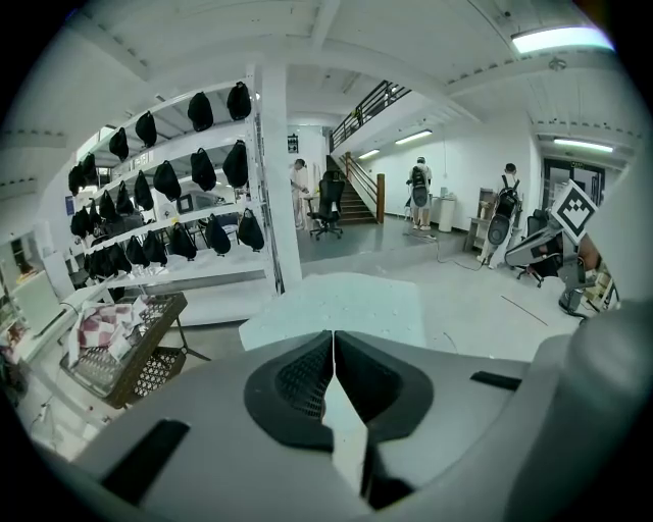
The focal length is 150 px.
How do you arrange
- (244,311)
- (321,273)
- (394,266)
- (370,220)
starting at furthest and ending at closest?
(370,220) → (394,266) → (321,273) → (244,311)

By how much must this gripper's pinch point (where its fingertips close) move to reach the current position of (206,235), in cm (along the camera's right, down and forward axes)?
(-75.5, -19.8, 68.1)

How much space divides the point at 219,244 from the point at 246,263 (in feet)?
0.77

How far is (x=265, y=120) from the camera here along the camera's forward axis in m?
1.02

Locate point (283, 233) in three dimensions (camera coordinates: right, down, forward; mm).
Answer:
(-446, -241, 1452)

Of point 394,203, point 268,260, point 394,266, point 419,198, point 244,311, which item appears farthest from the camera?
point 394,203

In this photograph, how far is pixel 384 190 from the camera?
354.2 cm

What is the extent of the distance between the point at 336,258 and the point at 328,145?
21.523 feet

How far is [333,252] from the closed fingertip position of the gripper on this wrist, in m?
1.96

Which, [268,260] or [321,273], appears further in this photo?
[321,273]

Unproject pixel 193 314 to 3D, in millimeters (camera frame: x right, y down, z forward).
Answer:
(-1247, 514, 1101)

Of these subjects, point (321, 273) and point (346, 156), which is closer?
point (321, 273)

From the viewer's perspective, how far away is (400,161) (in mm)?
4003

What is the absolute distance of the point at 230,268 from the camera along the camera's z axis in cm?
97.8

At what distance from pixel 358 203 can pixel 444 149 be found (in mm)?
2634

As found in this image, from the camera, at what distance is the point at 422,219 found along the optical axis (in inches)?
119.96

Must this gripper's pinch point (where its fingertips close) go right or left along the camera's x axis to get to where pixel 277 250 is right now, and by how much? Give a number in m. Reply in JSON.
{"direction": "left", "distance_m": 0.520}

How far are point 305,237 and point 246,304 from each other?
1815 millimetres

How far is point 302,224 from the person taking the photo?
344.1cm

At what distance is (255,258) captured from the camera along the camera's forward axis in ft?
3.53

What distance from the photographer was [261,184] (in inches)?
51.73

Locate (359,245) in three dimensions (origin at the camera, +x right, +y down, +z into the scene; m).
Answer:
(0.465, -0.207, 2.315)

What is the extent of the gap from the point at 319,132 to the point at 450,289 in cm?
738.1

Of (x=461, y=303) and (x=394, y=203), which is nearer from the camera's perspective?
(x=461, y=303)

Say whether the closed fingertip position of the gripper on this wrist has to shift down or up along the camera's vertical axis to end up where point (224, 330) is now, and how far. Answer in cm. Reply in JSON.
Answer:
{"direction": "down", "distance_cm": 60.8}

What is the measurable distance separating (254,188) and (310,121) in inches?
278.46

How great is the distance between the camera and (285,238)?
147.9 centimetres
